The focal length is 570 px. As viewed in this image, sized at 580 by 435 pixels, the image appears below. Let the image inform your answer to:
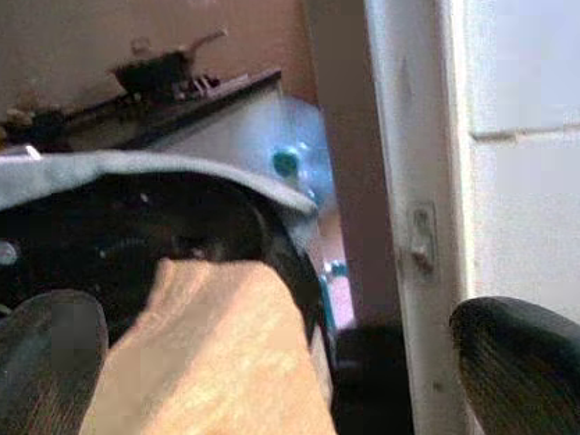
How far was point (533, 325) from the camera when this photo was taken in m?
0.083

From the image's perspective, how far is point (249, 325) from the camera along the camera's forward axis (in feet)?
0.824

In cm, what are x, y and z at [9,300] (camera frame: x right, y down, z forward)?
(-20.5, 6.1, 39.1)

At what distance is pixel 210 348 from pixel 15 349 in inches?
6.26

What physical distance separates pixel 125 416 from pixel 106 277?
0.150 meters

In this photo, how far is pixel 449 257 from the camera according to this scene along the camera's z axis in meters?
0.387

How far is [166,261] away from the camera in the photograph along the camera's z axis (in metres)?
0.307

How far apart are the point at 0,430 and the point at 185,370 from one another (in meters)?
0.156

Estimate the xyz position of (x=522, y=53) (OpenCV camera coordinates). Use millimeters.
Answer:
(127, -90, 333)

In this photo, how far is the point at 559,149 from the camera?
0.346 m

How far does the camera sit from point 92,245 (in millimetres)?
343

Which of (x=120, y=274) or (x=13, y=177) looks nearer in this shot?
(x=120, y=274)

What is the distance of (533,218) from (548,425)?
0.316 meters

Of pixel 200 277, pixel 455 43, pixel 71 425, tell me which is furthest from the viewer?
pixel 455 43

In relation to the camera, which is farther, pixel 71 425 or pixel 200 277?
pixel 200 277

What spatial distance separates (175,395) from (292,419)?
8.2 centimetres

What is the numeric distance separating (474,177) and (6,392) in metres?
0.342

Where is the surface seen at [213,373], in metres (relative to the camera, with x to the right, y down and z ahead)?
(-0.030, 0.062, 0.218)

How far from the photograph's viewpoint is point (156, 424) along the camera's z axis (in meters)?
0.183

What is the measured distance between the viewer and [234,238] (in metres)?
0.310

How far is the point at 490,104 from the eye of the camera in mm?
348

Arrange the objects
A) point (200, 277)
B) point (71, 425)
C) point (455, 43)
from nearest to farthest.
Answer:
point (71, 425) → point (200, 277) → point (455, 43)

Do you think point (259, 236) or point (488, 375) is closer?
point (488, 375)
